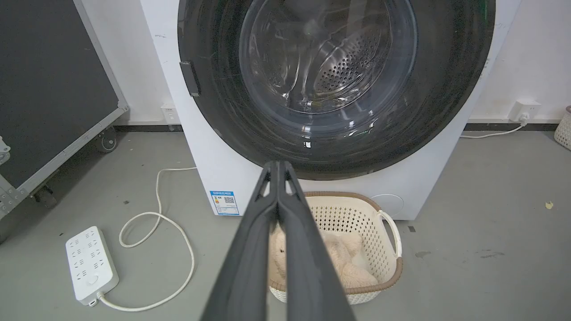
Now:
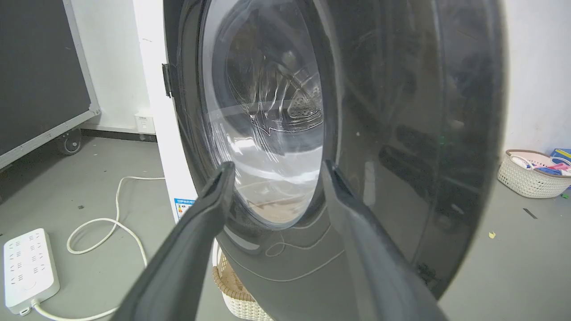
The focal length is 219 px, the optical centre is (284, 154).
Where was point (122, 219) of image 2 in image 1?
[165, 211]
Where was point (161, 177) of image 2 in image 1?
[194, 167]
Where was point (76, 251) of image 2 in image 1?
[128, 244]
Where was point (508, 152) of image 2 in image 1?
[566, 109]
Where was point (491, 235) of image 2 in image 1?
[548, 205]
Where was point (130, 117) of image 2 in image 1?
[157, 110]
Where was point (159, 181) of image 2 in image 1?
[192, 171]
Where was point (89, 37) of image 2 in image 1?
[104, 34]
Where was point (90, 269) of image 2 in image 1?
[143, 261]
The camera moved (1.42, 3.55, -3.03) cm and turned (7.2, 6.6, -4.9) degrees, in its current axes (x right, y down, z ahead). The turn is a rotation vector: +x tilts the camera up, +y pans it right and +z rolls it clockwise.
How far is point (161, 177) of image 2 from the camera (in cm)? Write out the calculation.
In image 1: (194, 167)
Lens distortion: small
With the camera's turn undone = (194, 167) rotated by (-7.2, -6.6, 4.9) degrees = (159, 187)
Parallax in y = 187 - 177 = 10 px
Pixels from centre = 187 - 154 = 33 px
Depth = (focal length * move down - pixels from centre * move ahead) / parallax = (219 * 3.55 - 33 * (-3.03)) / 10 = (777.45 - (-99.99)) / 10 = 877.44 / 10 = 87.7 cm
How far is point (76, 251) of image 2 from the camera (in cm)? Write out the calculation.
In image 1: (128, 244)
Lens distortion: too large to triangulate
Depth: about 58.4 cm
